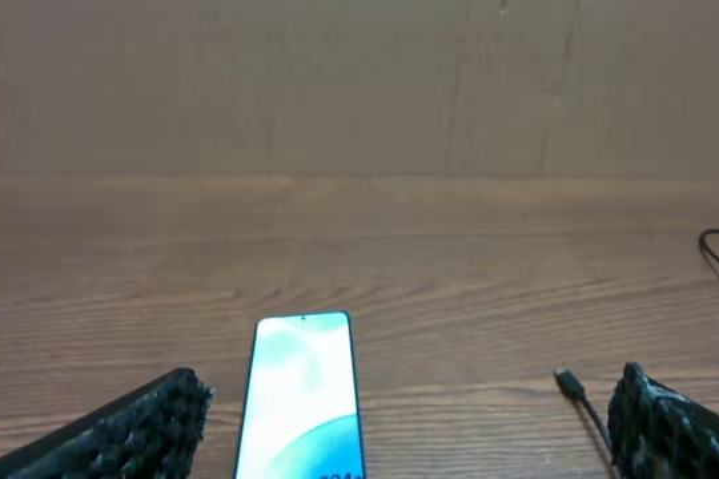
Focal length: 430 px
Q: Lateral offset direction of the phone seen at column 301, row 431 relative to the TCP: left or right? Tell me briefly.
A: The phone seen at column 301, row 431? left.
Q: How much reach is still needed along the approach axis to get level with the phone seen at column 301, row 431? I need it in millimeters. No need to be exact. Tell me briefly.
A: About 120 mm.
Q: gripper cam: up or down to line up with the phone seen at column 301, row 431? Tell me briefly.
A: Down, in the image.
